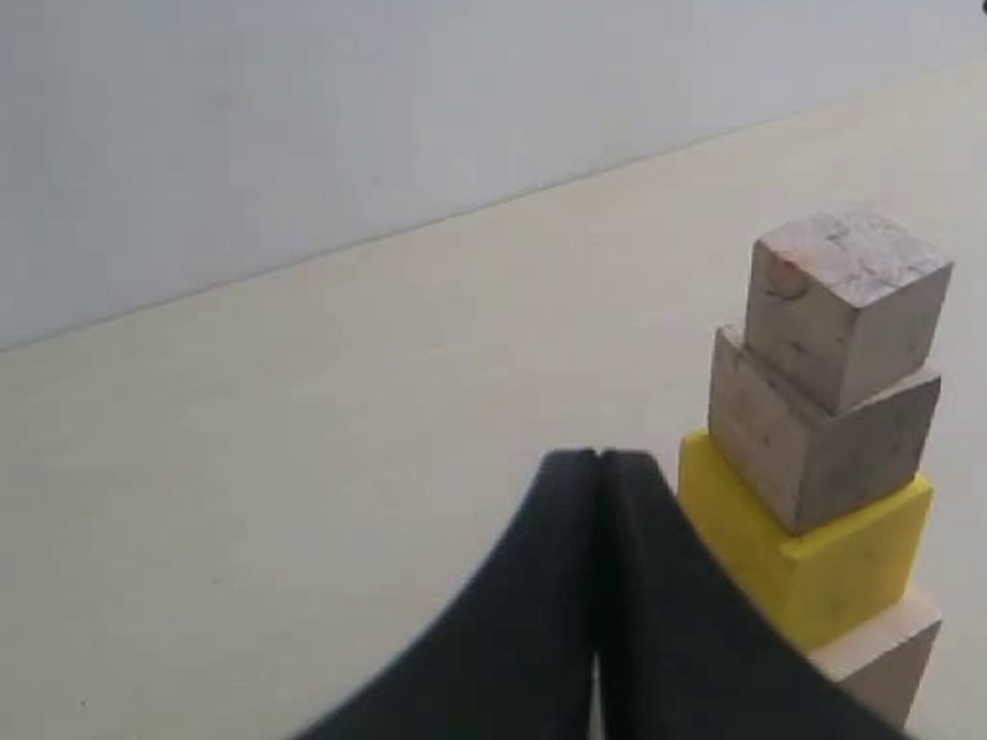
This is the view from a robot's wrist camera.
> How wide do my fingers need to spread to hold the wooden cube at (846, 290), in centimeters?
6.1 cm.
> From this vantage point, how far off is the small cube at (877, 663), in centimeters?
33.7 cm.
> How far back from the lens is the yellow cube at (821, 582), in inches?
12.2 in.
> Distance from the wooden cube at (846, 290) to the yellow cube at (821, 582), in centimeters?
11.0 cm.
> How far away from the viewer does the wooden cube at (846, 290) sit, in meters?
0.256 m.
